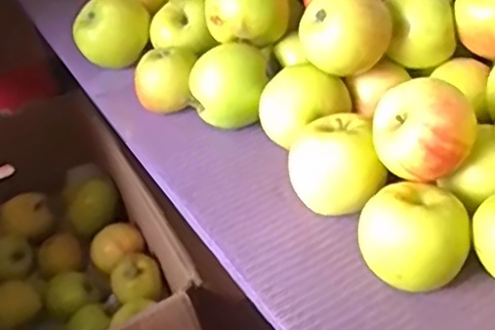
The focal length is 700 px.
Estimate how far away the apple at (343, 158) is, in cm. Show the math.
Opposite edges: (336, 113), (336, 216)
True size ≈ 7.0 cm
Size in pixels = 216 - 113 = 103 px
Distance from the camera = focal length * true size / size in pixels = 700 * 7.0 / 103 = 47.6 cm
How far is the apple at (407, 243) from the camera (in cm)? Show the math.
Opposite edges: (357, 239), (471, 239)
True size ≈ 7.0 cm
Size in pixels = 471 - 357 = 114 px
Distance from the camera = focal length * true size / size in pixels = 700 * 7.0 / 114 = 43.0 cm
